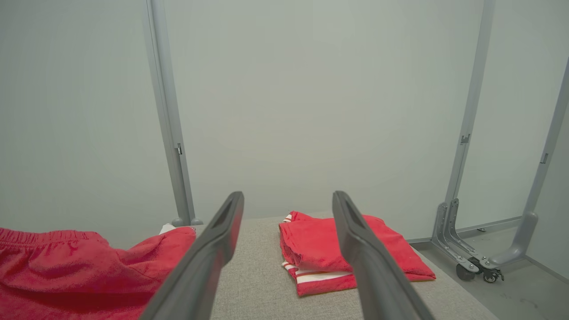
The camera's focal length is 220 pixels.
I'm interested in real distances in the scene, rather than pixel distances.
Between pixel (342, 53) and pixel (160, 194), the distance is 75.5cm.
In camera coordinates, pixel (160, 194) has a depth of 74.2cm.
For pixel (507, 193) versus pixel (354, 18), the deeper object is pixel (507, 193).
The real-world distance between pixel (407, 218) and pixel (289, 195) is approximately 52.2cm.
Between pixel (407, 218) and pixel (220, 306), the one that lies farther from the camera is pixel (407, 218).
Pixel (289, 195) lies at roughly 80.2cm from the camera.
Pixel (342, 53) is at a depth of 68.4cm.
